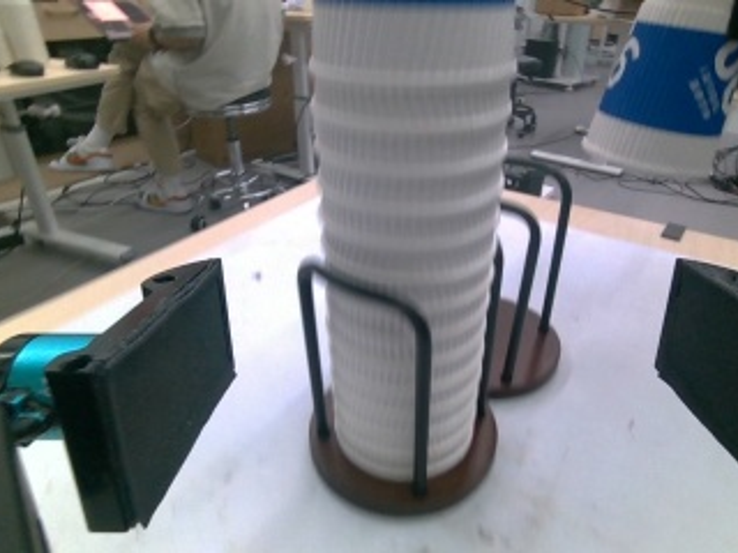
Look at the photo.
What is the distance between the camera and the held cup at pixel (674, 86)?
Approximately 260 mm.
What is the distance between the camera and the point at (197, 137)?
Approximately 2622 mm.
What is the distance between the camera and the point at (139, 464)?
Approximately 70 mm.
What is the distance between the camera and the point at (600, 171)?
Approximately 2580 mm.
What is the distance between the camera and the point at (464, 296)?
Approximately 206 mm.
